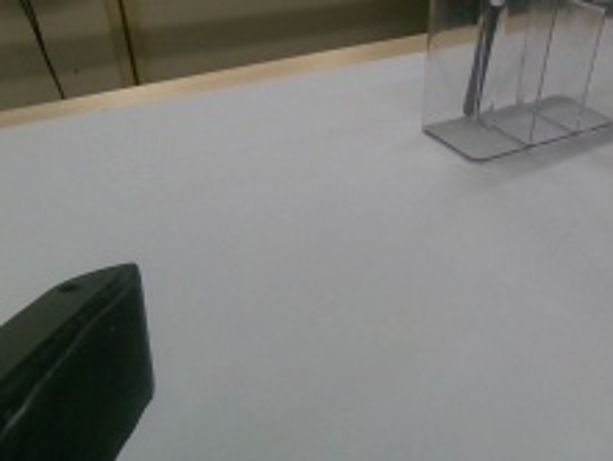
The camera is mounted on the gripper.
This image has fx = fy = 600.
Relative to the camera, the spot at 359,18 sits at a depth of 1.742 m.
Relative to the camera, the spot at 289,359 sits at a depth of 0.225 m.
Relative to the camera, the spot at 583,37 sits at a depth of 0.335 m.
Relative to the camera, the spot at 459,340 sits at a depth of 0.229 m.
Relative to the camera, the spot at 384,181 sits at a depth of 0.335 m.
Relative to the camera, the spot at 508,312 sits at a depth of 0.241 m.
